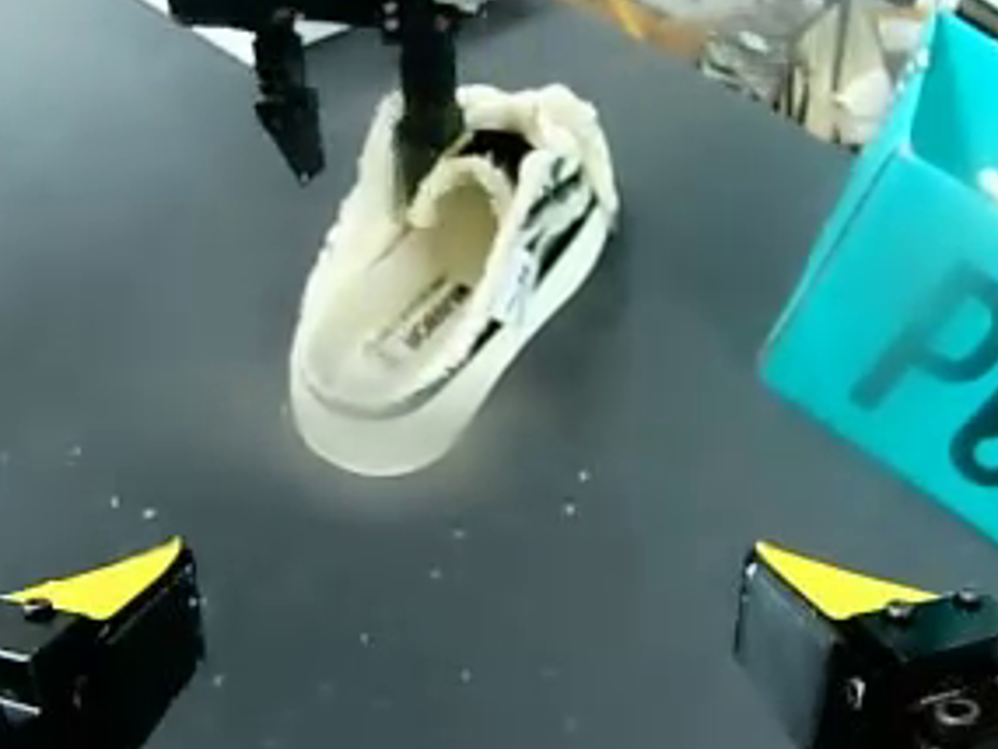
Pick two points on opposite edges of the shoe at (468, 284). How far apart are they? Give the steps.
Real span ≈ 10.4 cm
Opposite edges: (331, 227), (548, 317)
Span in the image = √((548 - 331)² + (317 - 227)²) = 235 px
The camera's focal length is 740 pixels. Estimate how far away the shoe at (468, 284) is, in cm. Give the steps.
Distance from the camera = focal length · real span / span in the image = 740 · 10.4 / 235 = 32.7 cm
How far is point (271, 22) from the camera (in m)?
0.240
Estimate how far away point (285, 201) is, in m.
0.417
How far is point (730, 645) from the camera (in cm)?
27.6
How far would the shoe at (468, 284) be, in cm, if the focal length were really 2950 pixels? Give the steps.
Distance from the camera = focal length · real span / span in the image = 2950 · 10.4 / 235 = 130.6 cm
